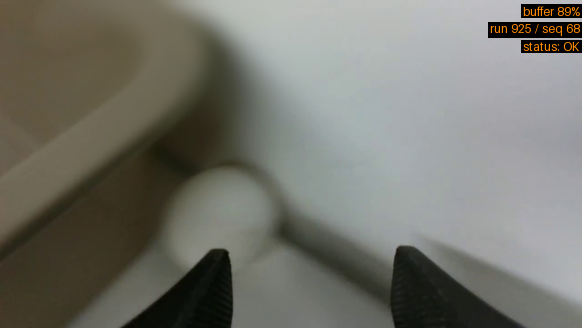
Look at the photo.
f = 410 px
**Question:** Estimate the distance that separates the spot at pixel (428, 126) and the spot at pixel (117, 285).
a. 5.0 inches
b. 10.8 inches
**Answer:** a

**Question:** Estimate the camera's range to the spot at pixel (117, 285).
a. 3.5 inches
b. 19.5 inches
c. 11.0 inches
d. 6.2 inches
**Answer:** d

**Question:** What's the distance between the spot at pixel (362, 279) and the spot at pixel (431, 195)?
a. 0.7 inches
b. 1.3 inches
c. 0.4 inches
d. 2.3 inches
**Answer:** d

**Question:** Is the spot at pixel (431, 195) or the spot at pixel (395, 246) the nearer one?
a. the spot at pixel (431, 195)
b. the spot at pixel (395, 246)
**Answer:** a

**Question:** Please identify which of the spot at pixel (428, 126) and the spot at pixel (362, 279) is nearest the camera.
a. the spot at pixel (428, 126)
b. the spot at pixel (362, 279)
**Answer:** a

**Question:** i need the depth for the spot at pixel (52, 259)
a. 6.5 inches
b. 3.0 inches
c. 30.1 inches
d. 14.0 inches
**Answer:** a

